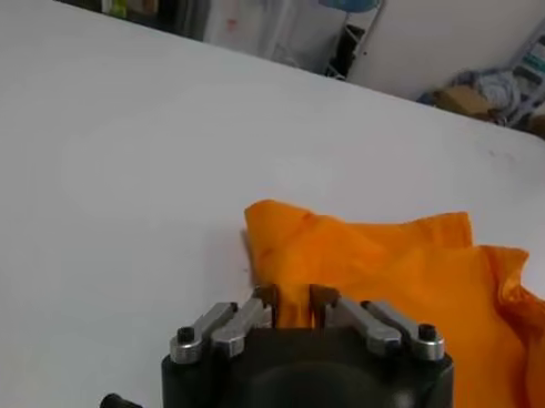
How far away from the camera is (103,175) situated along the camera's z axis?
0.273 meters

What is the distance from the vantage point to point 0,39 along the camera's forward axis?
1.168ft

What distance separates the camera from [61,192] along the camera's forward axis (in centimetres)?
24.8

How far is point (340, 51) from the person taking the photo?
1.849 metres

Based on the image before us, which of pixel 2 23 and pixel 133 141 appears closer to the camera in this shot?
pixel 133 141

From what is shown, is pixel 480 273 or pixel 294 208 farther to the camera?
pixel 480 273

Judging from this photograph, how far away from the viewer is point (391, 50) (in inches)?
81.14

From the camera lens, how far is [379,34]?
1979 millimetres

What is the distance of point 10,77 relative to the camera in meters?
0.319

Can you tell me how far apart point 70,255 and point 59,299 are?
30mm

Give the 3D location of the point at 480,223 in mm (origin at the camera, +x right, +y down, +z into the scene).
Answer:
(252, 24, 440)

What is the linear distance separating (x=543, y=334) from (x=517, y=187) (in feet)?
1.312

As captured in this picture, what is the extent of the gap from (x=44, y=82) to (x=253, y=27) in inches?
49.24

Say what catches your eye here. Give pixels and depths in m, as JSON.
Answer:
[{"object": "shirt", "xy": [407, 267], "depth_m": 0.296}]

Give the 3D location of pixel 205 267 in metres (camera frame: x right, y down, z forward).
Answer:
(-0.045, 0.043, 0.246)

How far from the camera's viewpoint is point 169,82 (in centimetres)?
41.5

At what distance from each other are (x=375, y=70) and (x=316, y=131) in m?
1.882

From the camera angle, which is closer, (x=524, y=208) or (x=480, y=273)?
(x=480, y=273)
